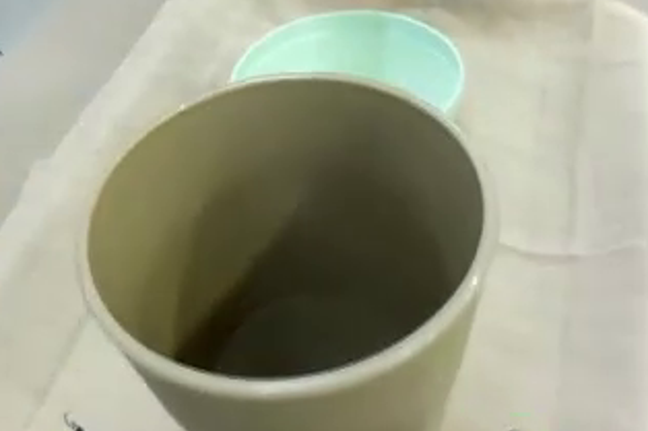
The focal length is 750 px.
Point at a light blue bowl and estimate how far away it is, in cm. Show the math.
Location: (386, 48)
Endpoints: (262, 38), (464, 72)
Apparent size = √((464 − 262)² + (72 − 38)²) = 205 px
Actual size ≈ 10.7 cm
Distance from the camera = focal length × actual size ÷ apparent size = 750 × 10.7 ÷ 205 = 39.1 cm
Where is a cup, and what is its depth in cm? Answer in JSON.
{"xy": [285, 250], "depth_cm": 21.5}
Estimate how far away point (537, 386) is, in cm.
28.8
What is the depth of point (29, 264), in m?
0.362
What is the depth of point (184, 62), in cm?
45.4
